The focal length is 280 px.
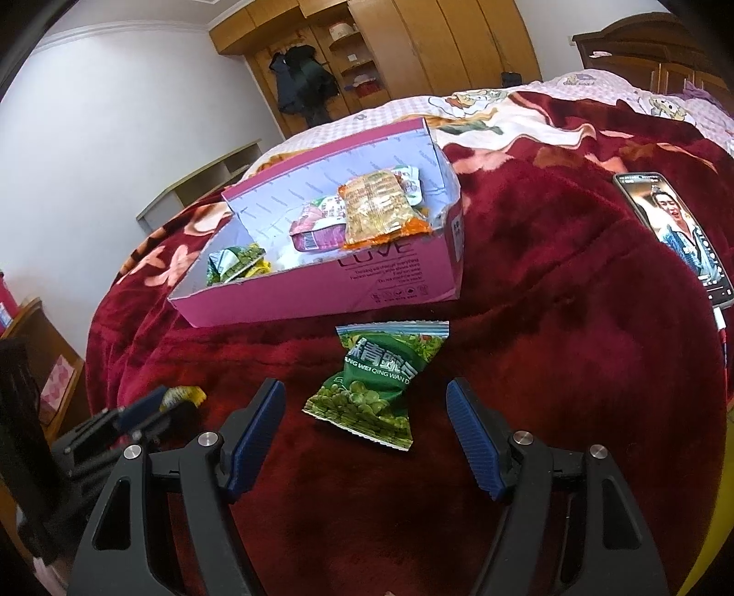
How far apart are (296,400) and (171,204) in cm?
159.5

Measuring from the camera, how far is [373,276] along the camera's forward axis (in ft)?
0.547

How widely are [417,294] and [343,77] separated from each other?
11.169 feet

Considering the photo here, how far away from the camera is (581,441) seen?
7.8 cm

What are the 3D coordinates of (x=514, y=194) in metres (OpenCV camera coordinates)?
(0.111, -0.086, 0.181)

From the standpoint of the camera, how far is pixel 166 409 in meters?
0.137

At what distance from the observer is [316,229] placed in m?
0.246

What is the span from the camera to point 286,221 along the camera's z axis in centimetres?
34.6

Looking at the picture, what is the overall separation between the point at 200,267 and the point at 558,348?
1.127ft

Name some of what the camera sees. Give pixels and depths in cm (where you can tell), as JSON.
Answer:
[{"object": "green pea packet", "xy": [371, 390], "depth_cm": 12.3}, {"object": "lit phone", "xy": [678, 234]}, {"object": "open pink cardboard box", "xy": [320, 288], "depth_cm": 18.0}]

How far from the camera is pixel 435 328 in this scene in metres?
0.139

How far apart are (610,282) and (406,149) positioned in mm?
221

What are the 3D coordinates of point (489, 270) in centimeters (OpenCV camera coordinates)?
(8.1, -2.5, 17.5)

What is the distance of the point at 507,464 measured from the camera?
0.063 meters

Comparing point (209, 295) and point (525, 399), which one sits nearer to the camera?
point (525, 399)

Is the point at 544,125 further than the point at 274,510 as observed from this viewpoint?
Yes

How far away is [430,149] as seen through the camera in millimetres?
241

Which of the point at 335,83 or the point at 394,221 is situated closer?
the point at 394,221
